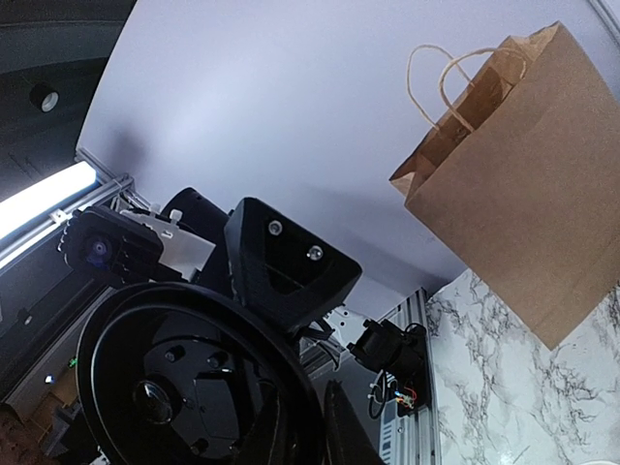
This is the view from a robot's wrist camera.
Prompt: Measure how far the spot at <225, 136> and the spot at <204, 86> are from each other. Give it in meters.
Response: 0.113 meters

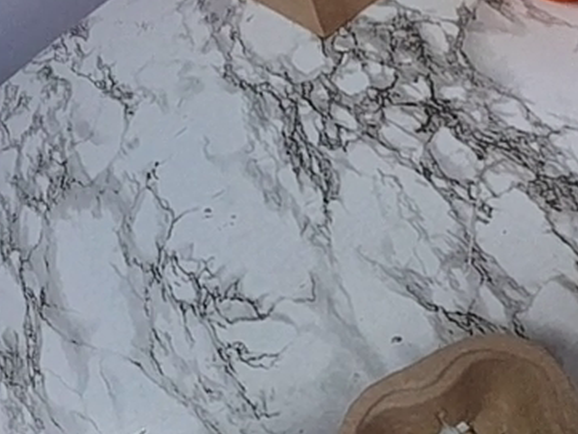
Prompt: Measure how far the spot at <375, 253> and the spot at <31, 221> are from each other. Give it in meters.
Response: 0.266 meters

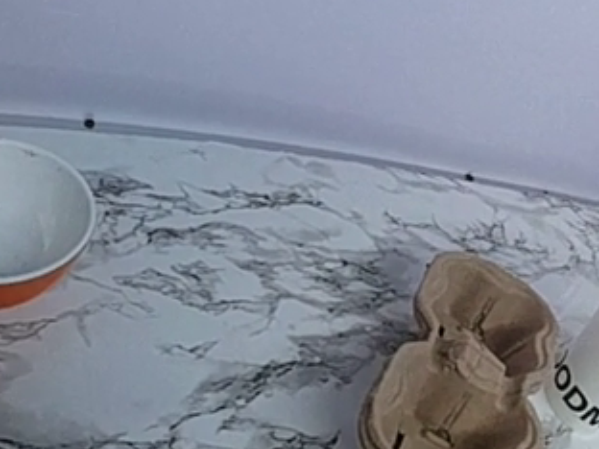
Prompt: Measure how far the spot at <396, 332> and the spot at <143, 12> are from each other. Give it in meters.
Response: 0.307 meters

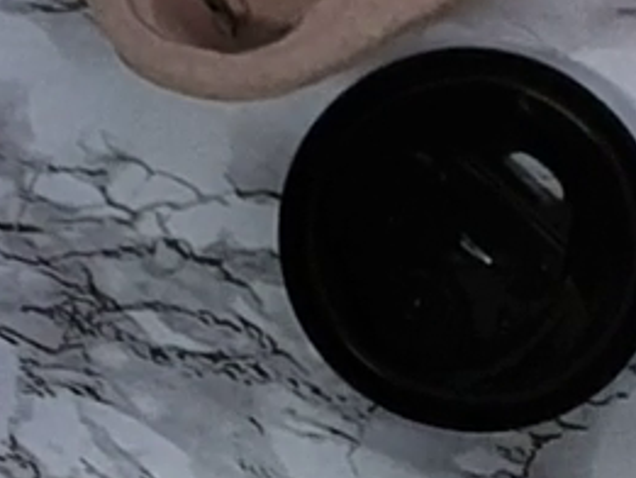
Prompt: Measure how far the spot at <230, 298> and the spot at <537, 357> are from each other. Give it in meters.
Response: 0.076 meters

